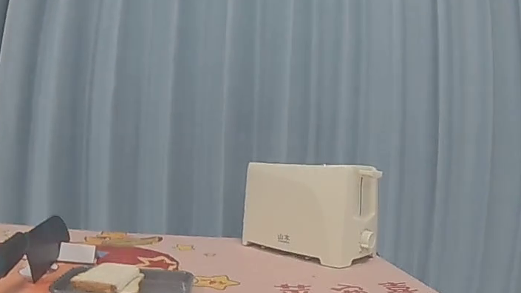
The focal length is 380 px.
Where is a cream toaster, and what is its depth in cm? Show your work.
Position in the image: (306, 210)
Endpoints: (244, 209), (377, 218)
Span in pixels = √((377 - 244)² + (218 - 209)²) = 133 px
Actual span ≈ 23.8 cm
Distance from the camera = focal length · actual span / span in pixels = 380 · 23.8 / 133 = 68.0 cm
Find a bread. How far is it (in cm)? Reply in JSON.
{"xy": [109, 277], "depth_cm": 40.7}
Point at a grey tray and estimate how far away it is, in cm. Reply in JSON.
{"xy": [163, 288], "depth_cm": 42.2}
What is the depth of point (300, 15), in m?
1.282
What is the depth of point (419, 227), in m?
1.345
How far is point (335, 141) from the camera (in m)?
1.315
